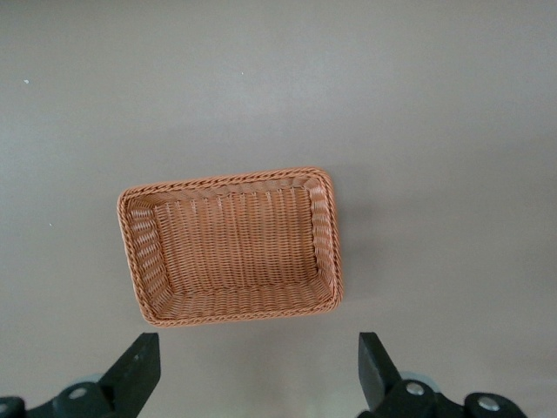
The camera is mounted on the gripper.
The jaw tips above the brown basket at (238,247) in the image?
no

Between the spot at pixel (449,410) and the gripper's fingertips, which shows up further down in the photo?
the spot at pixel (449,410)

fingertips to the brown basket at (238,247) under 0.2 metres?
no

